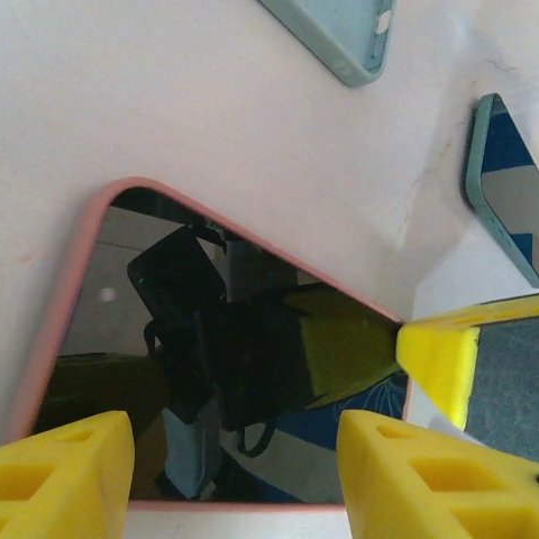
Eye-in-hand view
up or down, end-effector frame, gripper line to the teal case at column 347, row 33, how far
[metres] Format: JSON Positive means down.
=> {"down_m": -0.081}
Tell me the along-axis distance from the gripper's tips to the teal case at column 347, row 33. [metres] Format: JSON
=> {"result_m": 0.129}
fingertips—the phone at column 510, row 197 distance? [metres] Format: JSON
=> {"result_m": 0.255}
